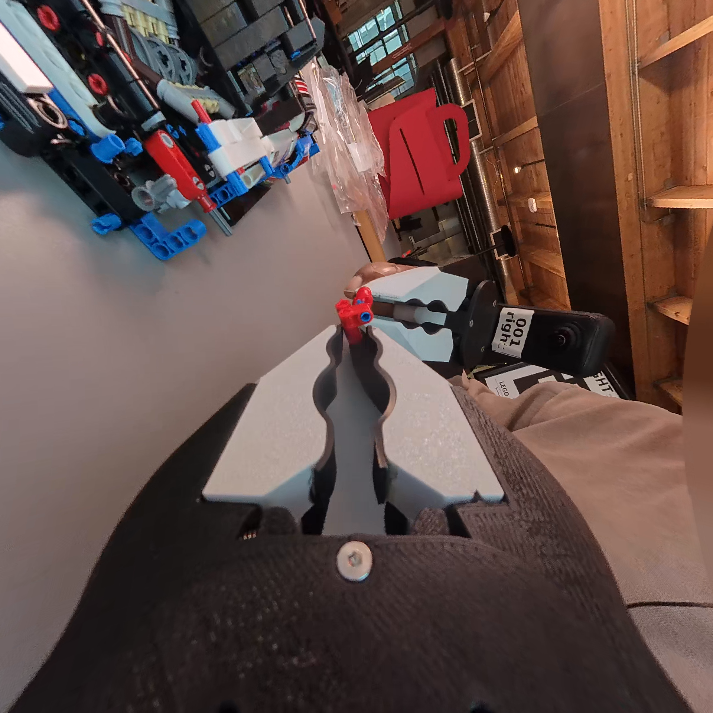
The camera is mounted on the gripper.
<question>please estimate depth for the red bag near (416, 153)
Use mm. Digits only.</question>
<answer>870</answer>
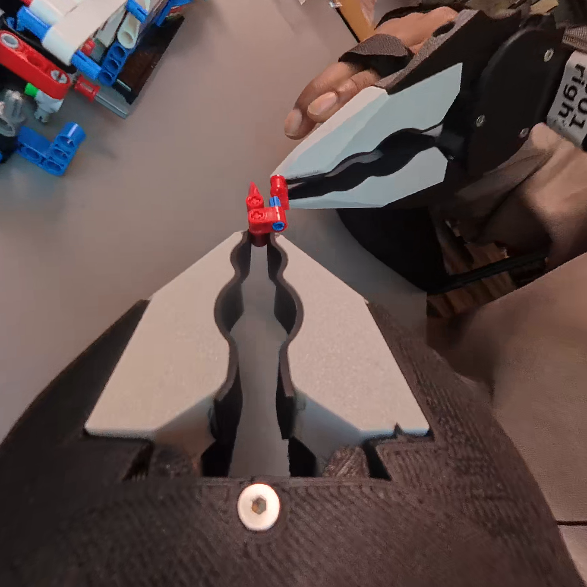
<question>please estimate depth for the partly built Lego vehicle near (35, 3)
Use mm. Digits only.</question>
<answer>92</answer>
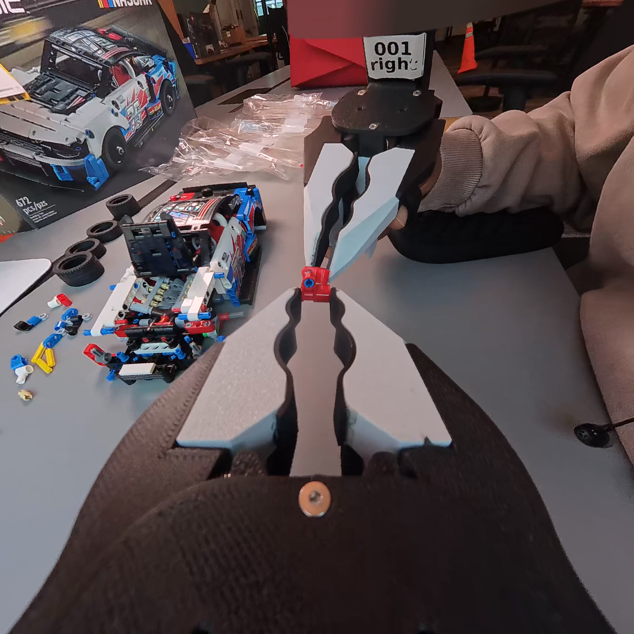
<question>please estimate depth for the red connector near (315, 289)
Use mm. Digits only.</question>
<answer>143</answer>
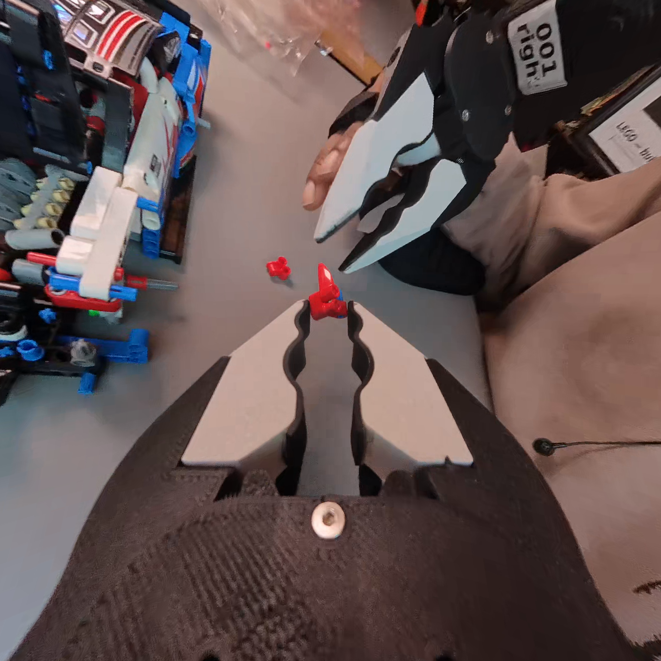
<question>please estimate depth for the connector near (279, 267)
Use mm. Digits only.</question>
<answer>201</answer>
